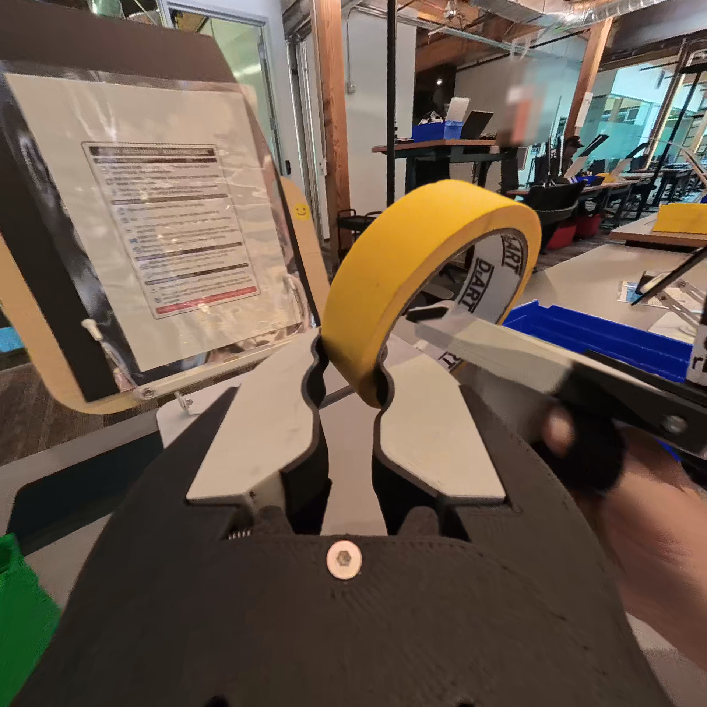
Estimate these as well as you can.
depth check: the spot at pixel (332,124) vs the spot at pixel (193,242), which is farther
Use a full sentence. Between the spot at pixel (193,242) and the spot at pixel (332,124), the one that lies farther from the camera is the spot at pixel (332,124).
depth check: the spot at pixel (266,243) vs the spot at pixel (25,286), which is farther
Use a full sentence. Between the spot at pixel (25,286) and the spot at pixel (266,243), the one that lies farther from the camera is the spot at pixel (266,243).
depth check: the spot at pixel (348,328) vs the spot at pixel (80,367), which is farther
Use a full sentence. Between the spot at pixel (80,367) and the spot at pixel (348,328), the one that lies farther from the camera is the spot at pixel (80,367).
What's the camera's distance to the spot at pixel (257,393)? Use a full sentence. The spot at pixel (257,393) sits 9 centimetres from the camera.
